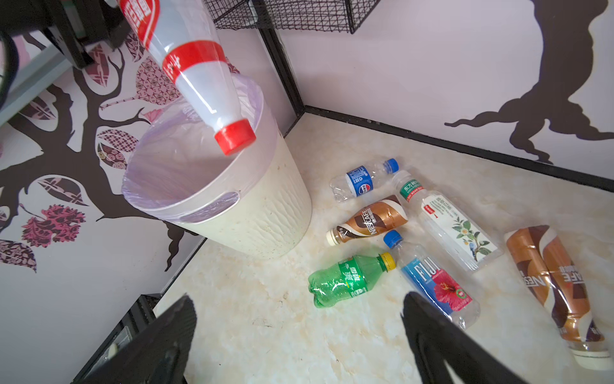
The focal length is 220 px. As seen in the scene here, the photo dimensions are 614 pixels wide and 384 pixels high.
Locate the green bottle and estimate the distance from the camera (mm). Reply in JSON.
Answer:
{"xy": [349, 279], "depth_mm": 378}

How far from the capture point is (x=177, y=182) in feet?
1.425

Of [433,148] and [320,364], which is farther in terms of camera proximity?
[433,148]

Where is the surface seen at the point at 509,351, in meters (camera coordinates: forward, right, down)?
(0.311, 0.306, 0.229)

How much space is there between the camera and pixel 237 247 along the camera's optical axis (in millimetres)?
424

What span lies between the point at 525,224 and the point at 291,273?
17.46 inches

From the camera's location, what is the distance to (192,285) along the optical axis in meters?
0.555

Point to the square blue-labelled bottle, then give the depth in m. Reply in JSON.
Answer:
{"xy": [432, 282], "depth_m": 0.341}

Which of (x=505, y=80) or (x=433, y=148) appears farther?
(x=433, y=148)

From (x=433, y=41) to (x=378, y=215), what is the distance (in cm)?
32.3

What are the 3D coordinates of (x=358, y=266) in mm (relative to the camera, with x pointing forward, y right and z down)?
(385, 109, 141)

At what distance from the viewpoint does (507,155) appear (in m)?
0.457

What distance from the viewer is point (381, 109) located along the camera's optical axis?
589mm

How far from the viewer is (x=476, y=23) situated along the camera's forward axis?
13.70 inches

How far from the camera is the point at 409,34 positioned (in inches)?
16.39

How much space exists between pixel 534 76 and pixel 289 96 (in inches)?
23.21

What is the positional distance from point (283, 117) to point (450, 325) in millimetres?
757

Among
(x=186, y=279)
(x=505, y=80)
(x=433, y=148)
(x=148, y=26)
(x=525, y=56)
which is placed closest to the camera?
(x=148, y=26)

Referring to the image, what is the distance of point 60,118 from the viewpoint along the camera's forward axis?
0.380m
